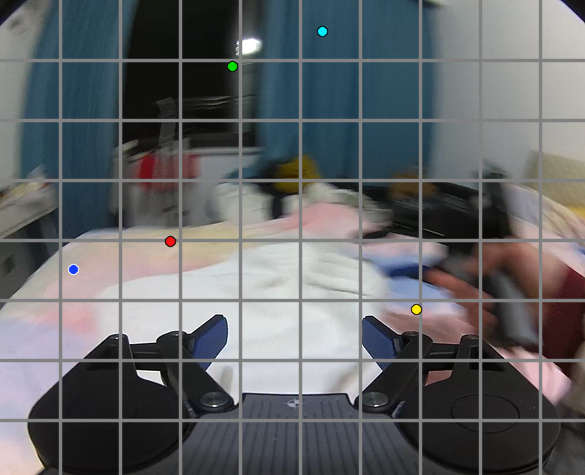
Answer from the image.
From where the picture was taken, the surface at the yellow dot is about 40 cm away.
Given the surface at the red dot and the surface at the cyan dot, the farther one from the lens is the surface at the cyan dot.
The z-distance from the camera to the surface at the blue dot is 45 cm.
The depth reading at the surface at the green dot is 160 cm.
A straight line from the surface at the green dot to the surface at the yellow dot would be 197 cm long.
